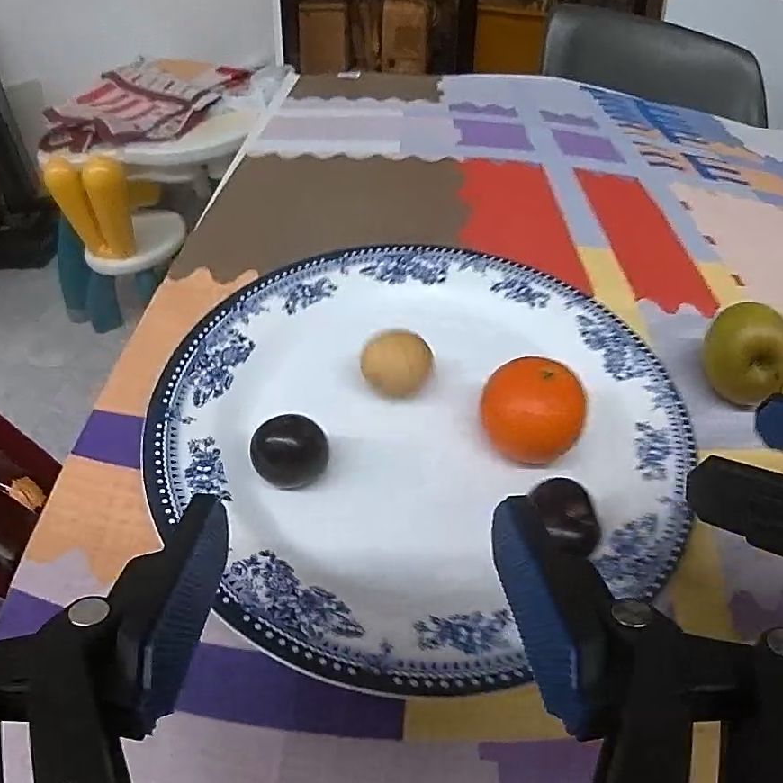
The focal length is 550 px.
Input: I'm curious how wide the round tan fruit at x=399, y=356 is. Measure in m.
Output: Around 0.03 meters
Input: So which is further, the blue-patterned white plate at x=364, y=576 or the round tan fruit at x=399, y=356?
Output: The round tan fruit
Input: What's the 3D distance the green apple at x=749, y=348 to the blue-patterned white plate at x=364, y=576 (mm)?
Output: Around 188 millimeters
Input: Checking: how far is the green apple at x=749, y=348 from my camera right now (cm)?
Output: Around 20 centimeters
